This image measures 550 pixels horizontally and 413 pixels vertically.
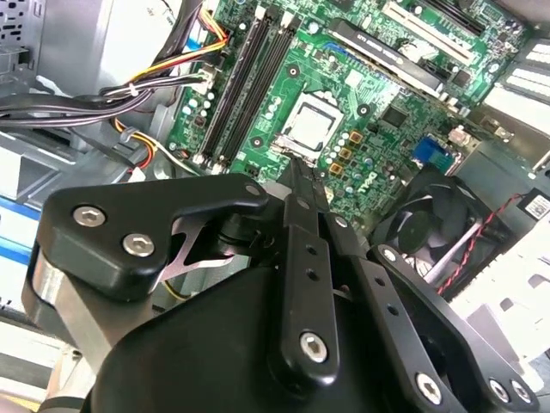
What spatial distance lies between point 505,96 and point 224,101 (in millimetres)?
239

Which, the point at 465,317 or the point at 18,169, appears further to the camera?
the point at 465,317

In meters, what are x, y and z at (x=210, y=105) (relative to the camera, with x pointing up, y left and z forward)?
(0.092, 0.059, 0.315)

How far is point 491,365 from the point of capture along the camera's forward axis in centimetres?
8.6

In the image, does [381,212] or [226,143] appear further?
[381,212]

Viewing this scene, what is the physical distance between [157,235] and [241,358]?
0.109 ft

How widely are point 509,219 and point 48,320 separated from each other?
0.240m

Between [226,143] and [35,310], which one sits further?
[226,143]

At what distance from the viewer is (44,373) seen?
2.918ft

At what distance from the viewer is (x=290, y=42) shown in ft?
0.940

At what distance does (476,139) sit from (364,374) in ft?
0.947

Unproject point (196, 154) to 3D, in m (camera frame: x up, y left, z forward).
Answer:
(0.048, 0.075, 0.329)

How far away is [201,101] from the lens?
0.314m

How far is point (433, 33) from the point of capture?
0.881 feet

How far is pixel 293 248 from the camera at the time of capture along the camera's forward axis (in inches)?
3.58

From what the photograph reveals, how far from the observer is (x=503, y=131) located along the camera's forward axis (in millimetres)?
254

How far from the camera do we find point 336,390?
66 mm

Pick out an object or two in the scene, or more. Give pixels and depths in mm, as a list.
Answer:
- cpu (311,123): 318 mm
